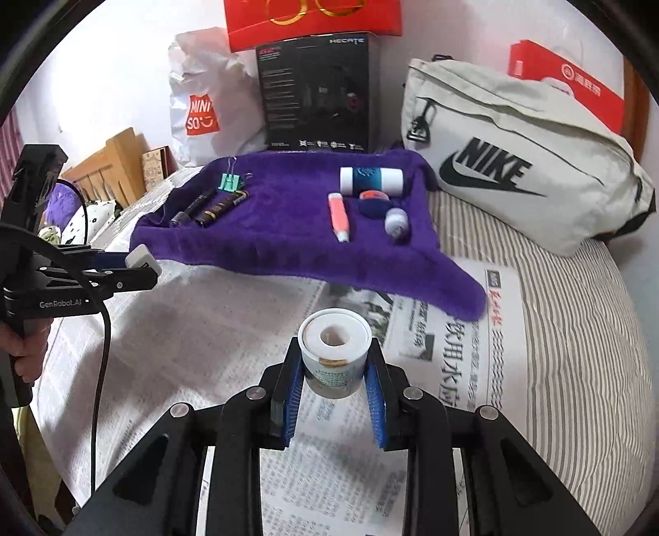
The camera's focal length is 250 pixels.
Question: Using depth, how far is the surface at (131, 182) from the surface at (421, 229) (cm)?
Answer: Approx. 100cm

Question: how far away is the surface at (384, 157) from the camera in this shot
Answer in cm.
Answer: Approx. 32cm

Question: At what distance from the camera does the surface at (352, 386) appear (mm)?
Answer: Approx. 105mm

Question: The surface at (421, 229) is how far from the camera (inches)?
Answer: Approx. 8in

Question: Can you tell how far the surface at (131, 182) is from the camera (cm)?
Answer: Approx. 67cm

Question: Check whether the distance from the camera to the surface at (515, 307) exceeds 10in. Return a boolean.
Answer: False

